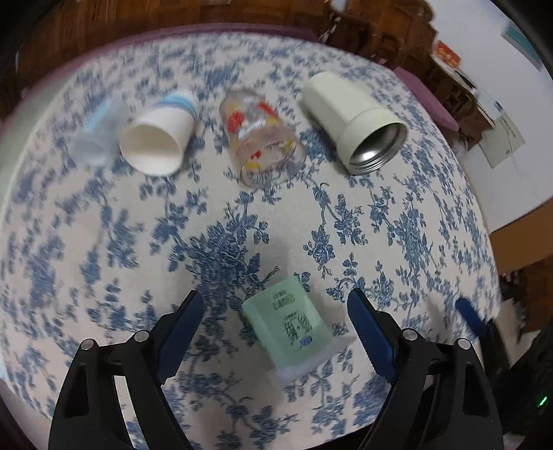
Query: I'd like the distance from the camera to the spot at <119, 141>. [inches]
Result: 7.5 in
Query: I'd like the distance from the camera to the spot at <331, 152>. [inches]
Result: 10.0 in
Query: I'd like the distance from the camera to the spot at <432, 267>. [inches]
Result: 9.1 in
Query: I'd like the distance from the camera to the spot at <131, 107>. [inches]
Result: 8.7 in
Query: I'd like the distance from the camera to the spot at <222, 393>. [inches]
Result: 5.6 in
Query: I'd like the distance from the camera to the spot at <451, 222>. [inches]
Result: 10.8 in
